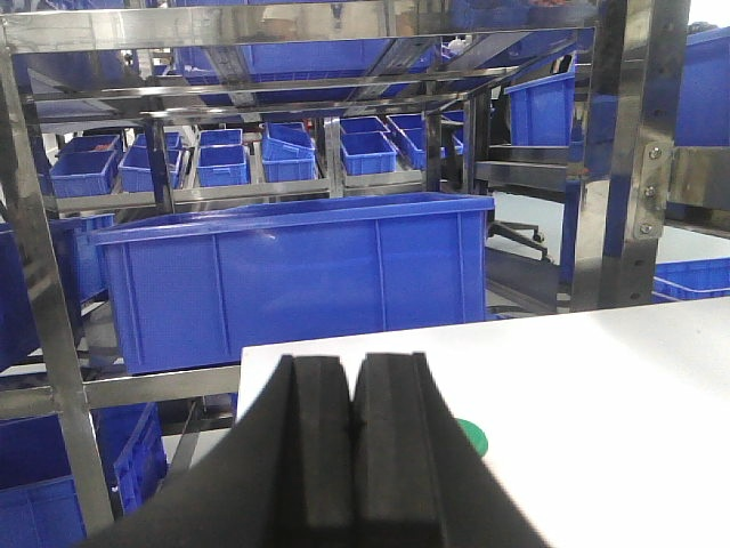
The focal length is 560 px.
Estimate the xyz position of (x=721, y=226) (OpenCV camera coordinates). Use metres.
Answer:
(0.422, -0.024, 0.646)

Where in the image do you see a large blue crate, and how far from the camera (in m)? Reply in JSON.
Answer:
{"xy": [298, 275], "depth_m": 0.659}

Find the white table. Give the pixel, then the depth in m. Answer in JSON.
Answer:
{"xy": [593, 400], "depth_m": 0.478}

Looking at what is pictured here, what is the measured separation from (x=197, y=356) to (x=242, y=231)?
0.517 feet

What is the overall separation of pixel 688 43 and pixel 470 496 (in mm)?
873

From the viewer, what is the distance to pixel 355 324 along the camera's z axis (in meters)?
0.680

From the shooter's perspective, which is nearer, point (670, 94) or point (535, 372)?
point (535, 372)

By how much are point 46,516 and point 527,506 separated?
2.672 ft

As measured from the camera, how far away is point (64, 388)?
0.661 metres

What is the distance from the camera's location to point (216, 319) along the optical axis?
65.6cm

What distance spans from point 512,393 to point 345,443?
43.7cm

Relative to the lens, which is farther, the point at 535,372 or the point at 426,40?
the point at 426,40

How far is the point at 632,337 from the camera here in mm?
578

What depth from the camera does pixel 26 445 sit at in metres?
1.115

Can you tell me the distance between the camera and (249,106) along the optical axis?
1.098 meters

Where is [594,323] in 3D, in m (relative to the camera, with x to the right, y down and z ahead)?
(0.262, 0.081, 0.609)

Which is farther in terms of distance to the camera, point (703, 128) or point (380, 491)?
point (703, 128)

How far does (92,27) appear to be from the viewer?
1.833ft

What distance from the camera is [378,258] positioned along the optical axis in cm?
66.9
